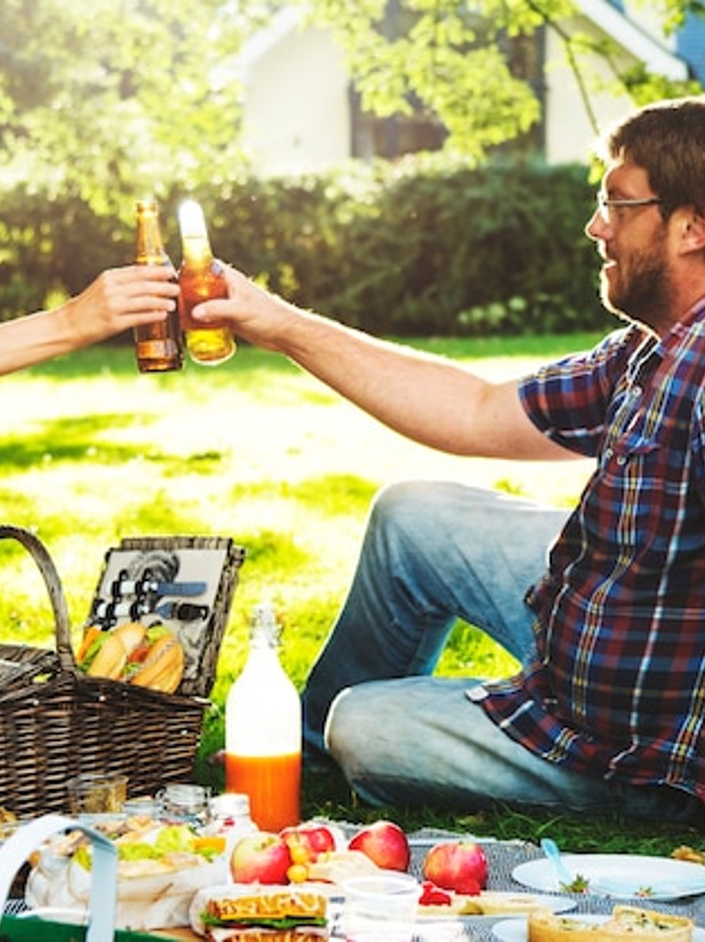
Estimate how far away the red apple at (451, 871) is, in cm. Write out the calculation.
Edge pixels: (422, 867), (488, 867)
Actual size ≈ 12.7 cm
Size in pixels = 488 - 422 = 66 px
Focal length ≈ 1950 px
Depth = focal length × actual size / size in pixels = 1950 × 12.7 / 66 = 375.2 cm
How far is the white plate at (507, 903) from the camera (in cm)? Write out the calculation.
Edge pixels: (418, 906), (577, 903)
Actual size ≈ 29.2 cm
Size in pixels = √((577 - 418)² + (906 - 903)²) = 159 px
Depth = focal length × actual size / size in pixels = 1950 × 29.2 / 159 = 358.1 cm
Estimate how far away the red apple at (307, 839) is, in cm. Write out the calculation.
Edge pixels: (290, 852), (334, 831)
Actual size ≈ 9.3 cm
Size in pixels = √((334 - 290)² + (852 - 831)²) = 49 px
Depth = focal length × actual size / size in pixels = 1950 × 9.3 / 49 = 370.1 cm
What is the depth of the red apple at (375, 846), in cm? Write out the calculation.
Edge pixels: (348, 848), (409, 848)
Actual size ≈ 11.9 cm
Size in pixels = 409 - 348 = 61 px
Depth = focal length × actual size / size in pixels = 1950 × 11.9 / 61 = 380.4 cm
